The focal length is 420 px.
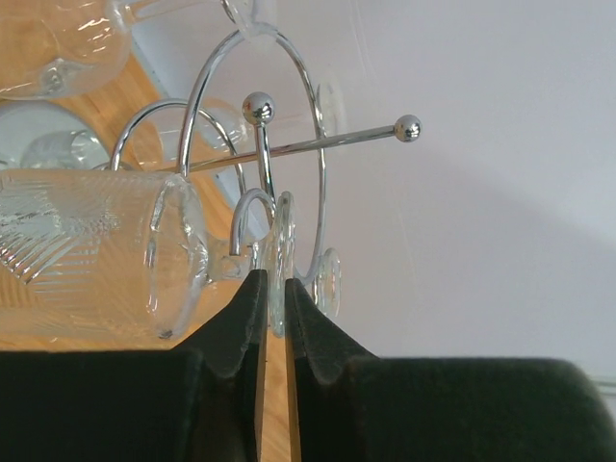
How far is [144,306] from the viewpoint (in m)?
0.156

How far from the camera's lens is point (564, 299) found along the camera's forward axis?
0.687m

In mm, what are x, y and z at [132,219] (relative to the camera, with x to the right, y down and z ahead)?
(-67, -4, 154)

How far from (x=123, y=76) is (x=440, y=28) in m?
0.326

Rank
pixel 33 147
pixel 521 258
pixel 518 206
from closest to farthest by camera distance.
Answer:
pixel 33 147 → pixel 518 206 → pixel 521 258

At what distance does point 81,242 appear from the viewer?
149mm

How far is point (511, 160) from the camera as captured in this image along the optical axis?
510 mm

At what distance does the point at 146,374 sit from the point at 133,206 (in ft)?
0.452

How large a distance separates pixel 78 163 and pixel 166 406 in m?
0.387

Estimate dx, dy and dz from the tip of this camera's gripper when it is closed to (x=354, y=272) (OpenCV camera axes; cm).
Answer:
(9.2, 5.4, 58.9)

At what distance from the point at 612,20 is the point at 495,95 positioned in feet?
0.351

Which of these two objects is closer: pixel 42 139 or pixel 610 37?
pixel 42 139

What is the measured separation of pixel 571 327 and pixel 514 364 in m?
0.843

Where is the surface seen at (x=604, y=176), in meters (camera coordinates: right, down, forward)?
(0.344, -0.063, 0.506)

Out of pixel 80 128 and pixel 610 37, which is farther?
pixel 610 37

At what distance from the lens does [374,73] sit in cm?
45.6

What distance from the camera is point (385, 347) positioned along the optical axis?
0.924 metres

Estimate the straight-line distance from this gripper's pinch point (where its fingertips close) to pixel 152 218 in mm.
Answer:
55

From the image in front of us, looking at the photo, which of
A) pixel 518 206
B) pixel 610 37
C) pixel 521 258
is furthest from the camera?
pixel 521 258

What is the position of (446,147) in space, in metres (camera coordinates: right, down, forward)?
(0.164, -0.100, 0.512)

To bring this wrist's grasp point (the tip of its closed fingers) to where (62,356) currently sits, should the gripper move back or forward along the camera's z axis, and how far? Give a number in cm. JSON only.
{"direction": "back", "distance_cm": 11.6}

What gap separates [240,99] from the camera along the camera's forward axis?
1.661 ft

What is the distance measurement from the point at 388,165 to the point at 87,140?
13.97 inches

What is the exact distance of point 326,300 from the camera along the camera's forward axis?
29.2 cm

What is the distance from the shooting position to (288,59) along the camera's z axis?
1.507ft

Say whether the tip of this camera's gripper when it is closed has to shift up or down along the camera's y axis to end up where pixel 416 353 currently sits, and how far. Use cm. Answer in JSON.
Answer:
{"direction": "down", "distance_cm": 24.7}

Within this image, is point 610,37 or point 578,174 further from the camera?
point 578,174
